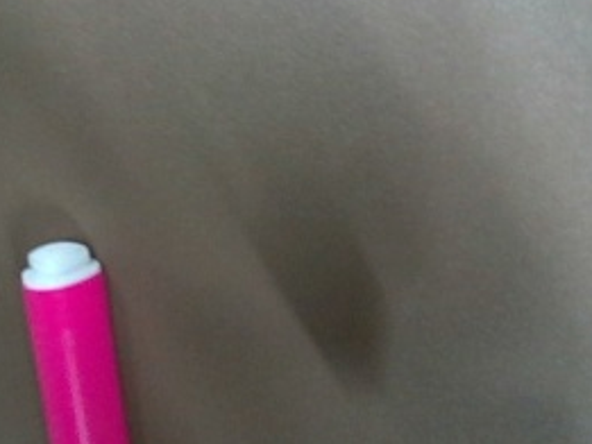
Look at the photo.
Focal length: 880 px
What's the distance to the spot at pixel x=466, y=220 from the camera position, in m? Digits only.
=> 0.164
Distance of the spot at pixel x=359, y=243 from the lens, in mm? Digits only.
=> 167
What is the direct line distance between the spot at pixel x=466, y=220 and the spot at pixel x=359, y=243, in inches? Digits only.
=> 0.8
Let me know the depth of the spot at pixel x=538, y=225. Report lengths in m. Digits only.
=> 0.163
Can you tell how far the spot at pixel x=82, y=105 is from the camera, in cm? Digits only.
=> 16.5
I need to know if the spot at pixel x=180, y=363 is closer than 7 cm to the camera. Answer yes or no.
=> No
